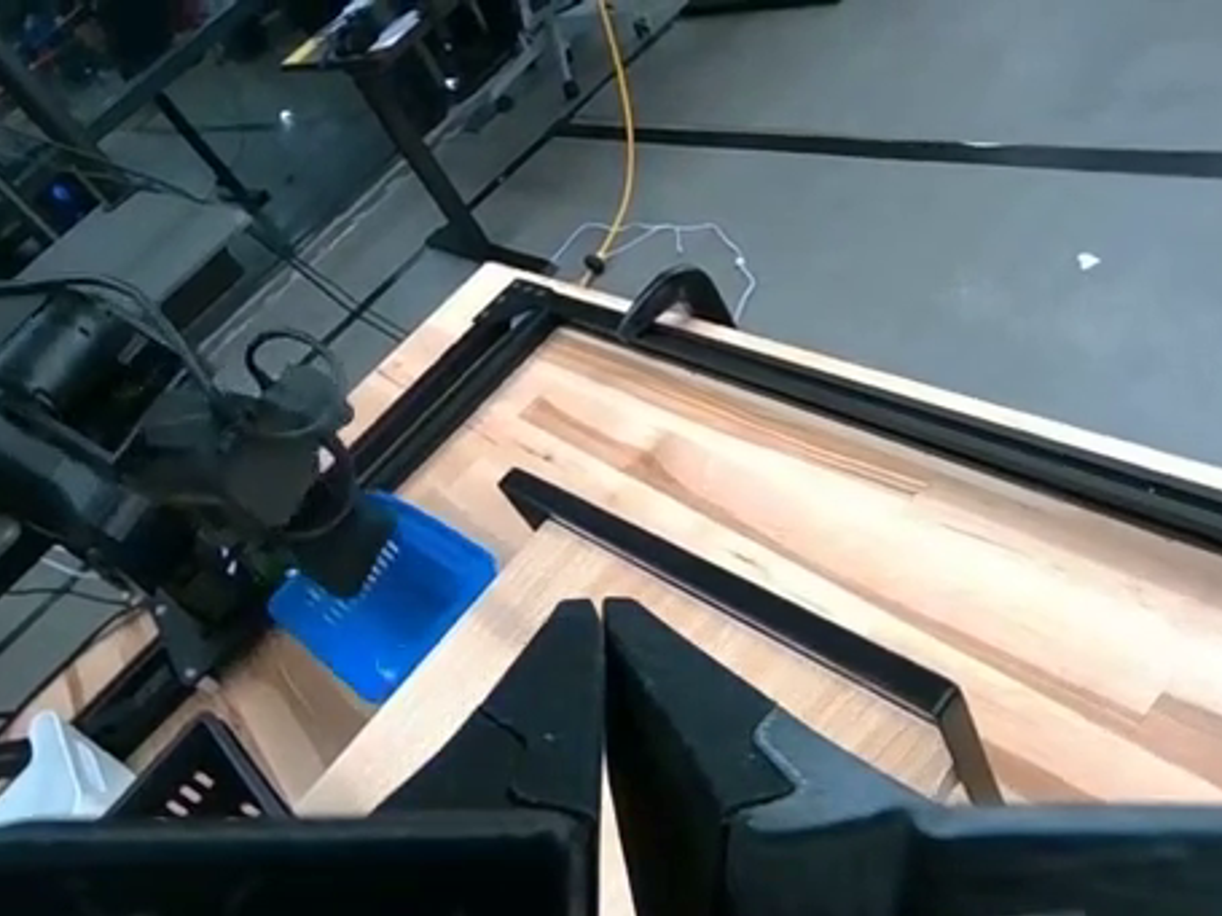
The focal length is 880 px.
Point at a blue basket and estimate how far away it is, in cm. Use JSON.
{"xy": [377, 656], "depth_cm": 57.9}
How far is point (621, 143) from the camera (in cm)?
316.4
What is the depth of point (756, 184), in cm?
255.4
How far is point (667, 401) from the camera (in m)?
0.647
